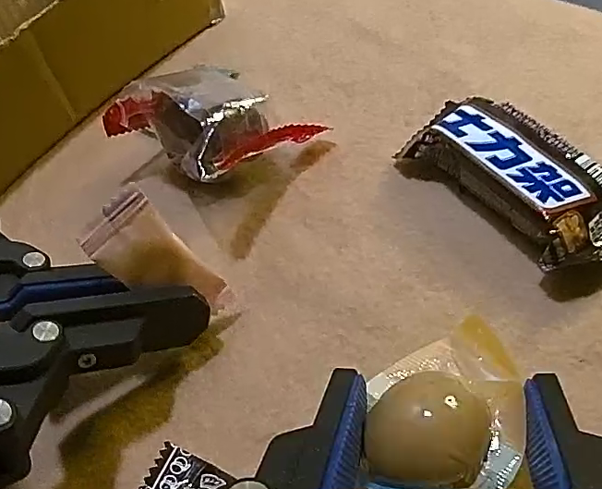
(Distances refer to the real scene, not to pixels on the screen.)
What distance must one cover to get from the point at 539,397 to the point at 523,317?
0.051 meters

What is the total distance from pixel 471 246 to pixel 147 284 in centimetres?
9.5

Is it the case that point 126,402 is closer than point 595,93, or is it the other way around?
point 126,402

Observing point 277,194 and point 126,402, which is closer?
point 126,402

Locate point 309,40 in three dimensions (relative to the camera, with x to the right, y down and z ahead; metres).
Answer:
(0.001, -0.095, 0.254)

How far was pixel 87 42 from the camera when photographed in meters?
0.242

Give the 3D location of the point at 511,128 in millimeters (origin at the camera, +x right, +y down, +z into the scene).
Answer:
(64, -36, 163)

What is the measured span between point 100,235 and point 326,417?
0.251ft

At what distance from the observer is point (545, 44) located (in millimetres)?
213

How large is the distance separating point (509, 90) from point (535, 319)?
0.099m

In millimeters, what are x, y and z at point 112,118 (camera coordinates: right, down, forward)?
(-75, -47, 208)

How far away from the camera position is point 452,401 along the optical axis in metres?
0.109

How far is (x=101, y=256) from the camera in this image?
14.2 centimetres

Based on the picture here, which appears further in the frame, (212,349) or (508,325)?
(212,349)

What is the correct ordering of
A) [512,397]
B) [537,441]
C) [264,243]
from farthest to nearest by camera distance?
[264,243]
[512,397]
[537,441]

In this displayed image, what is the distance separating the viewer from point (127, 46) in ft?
0.855

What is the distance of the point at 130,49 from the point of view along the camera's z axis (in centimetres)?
26.2

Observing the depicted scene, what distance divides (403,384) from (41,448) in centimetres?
12.0

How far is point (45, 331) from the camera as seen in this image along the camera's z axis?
0.127 meters

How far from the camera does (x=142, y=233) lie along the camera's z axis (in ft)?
0.474

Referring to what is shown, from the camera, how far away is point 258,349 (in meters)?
0.164

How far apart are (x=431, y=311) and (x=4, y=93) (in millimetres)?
204

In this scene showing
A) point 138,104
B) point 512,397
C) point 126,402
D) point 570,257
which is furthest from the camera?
point 138,104
